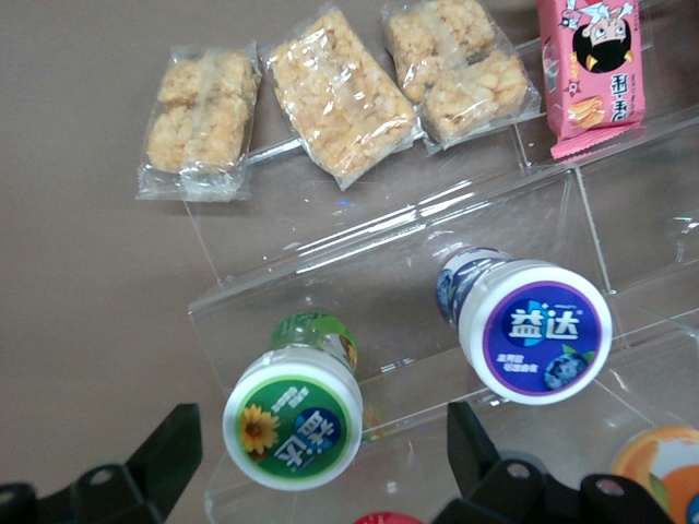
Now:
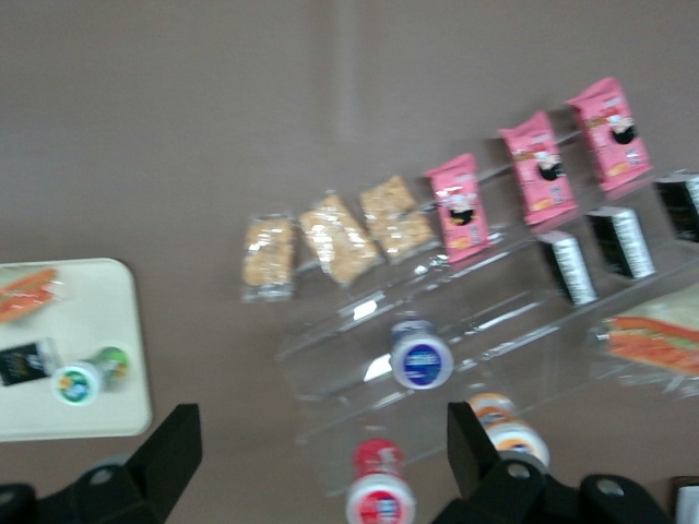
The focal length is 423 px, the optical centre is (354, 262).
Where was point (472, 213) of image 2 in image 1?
[622, 48]
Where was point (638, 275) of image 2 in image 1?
out of view
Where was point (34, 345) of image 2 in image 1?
out of view
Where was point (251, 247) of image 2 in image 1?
[169, 98]
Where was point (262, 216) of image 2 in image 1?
[200, 53]
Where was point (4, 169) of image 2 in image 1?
out of view
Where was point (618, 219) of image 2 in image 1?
out of view
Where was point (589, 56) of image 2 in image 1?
out of view
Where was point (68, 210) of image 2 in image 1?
out of view
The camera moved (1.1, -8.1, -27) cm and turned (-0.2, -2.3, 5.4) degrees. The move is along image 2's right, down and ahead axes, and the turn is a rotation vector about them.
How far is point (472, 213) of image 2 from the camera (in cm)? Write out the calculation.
Match in image 1: (622, 48)
Lens distortion: small
With the camera's turn undone = (622, 48) rotated by (0.2, 2.3, -5.4) degrees = (625, 15)
Disparity in y = 15 − 213 = -198 px
Pixels from centre = 15 − 262 = -247 px
Depth = (focal length × move down − pixels from centre × move ahead) / disparity = (423 × (-8.1) − (-247) × (-27)) / (-198) = (-3426.3 − 6669) / (-198) = -10095.3 / (-198) = 51.0 cm
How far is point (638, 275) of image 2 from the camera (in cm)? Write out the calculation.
Match in image 1: out of view, so can't triangulate
Depth ≈ 43.0 cm
